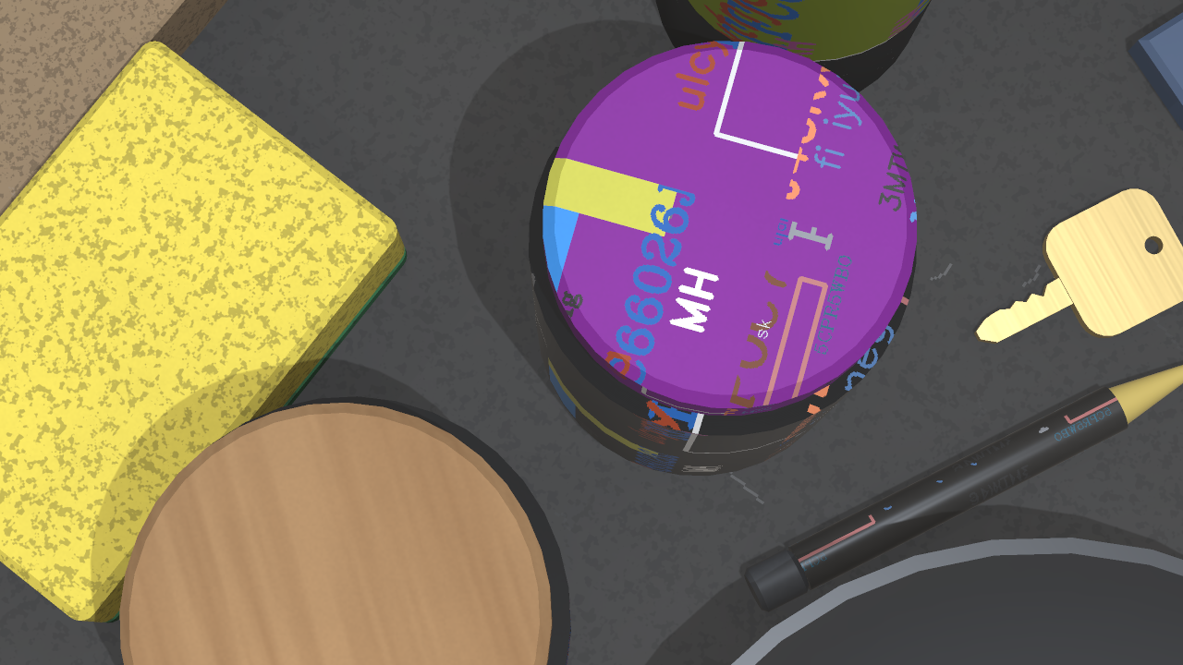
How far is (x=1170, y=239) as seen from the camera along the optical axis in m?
0.475

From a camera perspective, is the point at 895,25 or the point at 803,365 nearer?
the point at 803,365

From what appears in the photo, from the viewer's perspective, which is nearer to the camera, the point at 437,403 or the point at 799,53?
the point at 799,53

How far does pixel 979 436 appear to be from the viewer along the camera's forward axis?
0.472 metres

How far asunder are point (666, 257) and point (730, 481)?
0.116 m

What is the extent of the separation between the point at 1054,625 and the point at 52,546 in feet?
0.659

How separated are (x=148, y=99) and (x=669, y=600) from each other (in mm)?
151

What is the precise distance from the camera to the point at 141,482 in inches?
17.29

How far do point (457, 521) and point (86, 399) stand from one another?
0.347 feet

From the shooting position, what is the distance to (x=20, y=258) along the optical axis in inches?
17.55

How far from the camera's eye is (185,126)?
450mm

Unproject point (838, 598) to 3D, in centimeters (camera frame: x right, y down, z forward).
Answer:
(4.7, 5.1, 41.7)

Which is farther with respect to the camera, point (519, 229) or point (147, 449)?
point (519, 229)

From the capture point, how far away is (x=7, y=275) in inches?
17.52

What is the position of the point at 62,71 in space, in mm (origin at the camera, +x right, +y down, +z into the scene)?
(-110, -54, 458)

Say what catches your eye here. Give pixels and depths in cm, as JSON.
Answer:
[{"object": "key", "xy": [1103, 271], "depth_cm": 47.4}, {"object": "pen", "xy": [955, 489], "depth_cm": 46.0}]

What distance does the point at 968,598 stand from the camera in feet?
1.419

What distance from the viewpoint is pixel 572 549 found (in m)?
0.468
